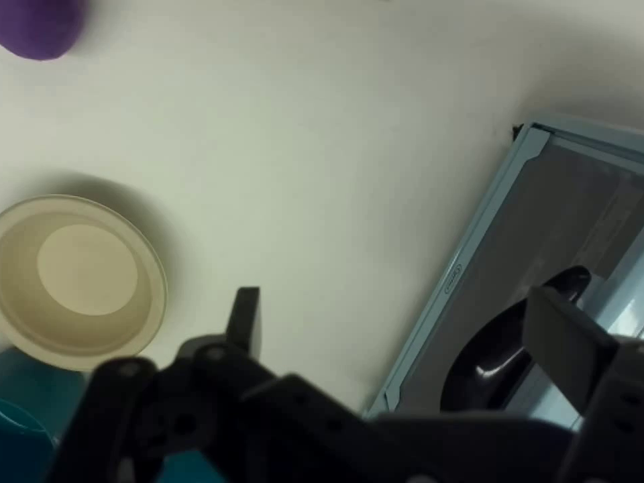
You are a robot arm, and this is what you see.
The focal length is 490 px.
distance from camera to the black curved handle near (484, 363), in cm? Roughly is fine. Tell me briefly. I'd say 26 centimeters.
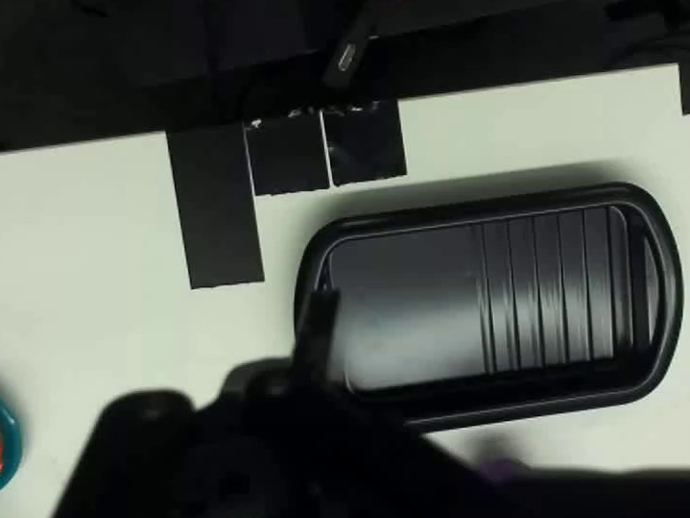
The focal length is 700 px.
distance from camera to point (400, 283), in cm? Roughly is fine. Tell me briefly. I'd say 49 centimeters.
